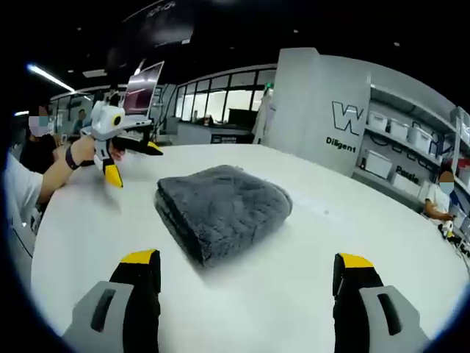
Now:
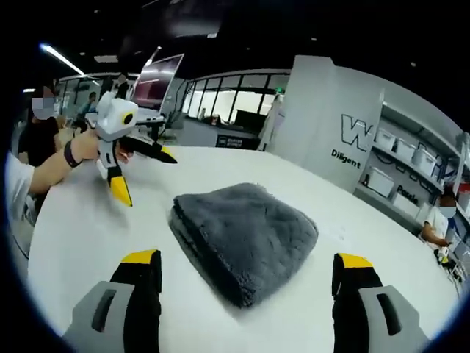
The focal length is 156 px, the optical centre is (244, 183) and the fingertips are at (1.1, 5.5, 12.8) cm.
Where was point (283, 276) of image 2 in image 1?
[246, 235]
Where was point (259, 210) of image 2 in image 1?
[227, 183]
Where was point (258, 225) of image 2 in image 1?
[225, 194]
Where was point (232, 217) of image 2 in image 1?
[202, 189]
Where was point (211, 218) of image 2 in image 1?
[184, 192]
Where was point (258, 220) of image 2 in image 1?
[225, 190]
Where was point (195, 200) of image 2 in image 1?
[175, 181]
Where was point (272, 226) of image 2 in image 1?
[237, 194]
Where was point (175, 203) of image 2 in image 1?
[159, 185]
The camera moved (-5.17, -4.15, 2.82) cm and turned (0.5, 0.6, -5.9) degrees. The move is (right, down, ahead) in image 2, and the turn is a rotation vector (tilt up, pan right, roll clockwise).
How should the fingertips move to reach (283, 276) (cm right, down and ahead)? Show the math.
Same point in image 1: (246, 235)
Lens distortion: too large to triangulate
Depth by eye ≈ 15.6 cm
Right of the camera ≈ 4.6 cm
Down from the camera ≈ 11.0 cm
Offset = (right, down, depth) - fingertips = (4.6, 11.0, 15.6) - (1.1, 5.5, 12.8) = (3.5, 5.5, 2.8) cm
Is that point where the fingertips would close? no
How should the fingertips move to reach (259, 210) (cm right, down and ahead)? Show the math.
Same point in image 1: (227, 183)
Lens distortion: small
With the camera's turn undone = (227, 183) rotated by (-0.5, -0.6, 5.9) degrees = (225, 183)
Shift in x = 225 - 259 = -34 px
Pixels from centre = 225 - 244 = -19 px
Depth = (focal length * move right - pixels from centre * move ahead) / shift = (156 * (-5.17) - (-19) * 2.82) / (-34) = (-806.52 - (-53.58)) / (-34) = -752.94 / (-34) = 22.1 cm
Right of the camera = (x - centre x) * depth / focal length = (259 - 244) * 22.1 / 156 = 2.1 cm
Down from the camera = (y - centre y) * depth / focal length = (210 - 183) * 22.1 / 156 = 3.8 cm
Offset = (right, down, depth) - fingertips = (2.1, 3.8, 22.1) - (1.1, 5.5, 12.8) = (1.0, -1.7, 9.3) cm
Is that point where the fingertips would close? no
